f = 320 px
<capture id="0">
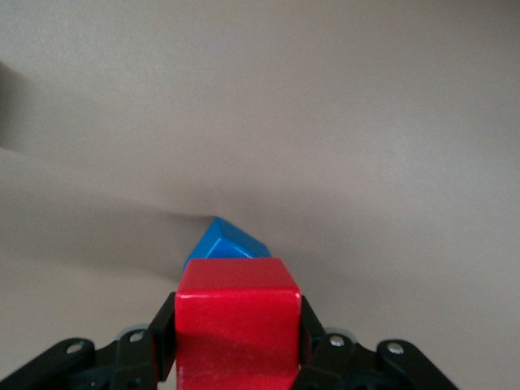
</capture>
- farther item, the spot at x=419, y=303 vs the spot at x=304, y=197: the spot at x=419, y=303
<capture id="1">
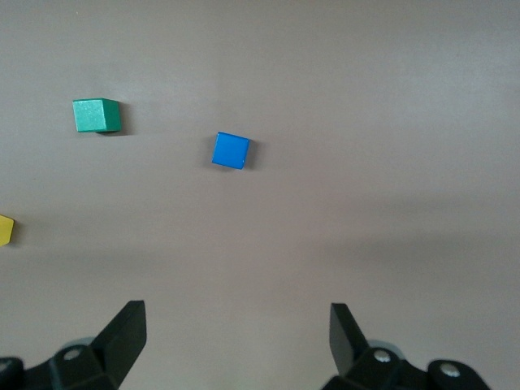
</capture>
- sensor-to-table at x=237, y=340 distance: 60.2 cm
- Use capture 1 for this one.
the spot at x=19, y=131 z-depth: 54.1 cm
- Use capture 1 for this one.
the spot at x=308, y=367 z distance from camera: 60.9 cm
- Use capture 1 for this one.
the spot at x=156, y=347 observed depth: 61.0 cm
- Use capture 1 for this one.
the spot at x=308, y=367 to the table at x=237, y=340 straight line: 14.8 cm
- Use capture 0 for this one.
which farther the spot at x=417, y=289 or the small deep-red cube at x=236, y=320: the spot at x=417, y=289
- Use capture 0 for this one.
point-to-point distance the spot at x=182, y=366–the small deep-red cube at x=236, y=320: 2.9 cm
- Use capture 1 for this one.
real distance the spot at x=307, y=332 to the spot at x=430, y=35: 55.5 cm
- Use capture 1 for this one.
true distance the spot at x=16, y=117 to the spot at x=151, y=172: 24.9 cm
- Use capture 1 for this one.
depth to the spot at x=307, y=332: 59.5 cm
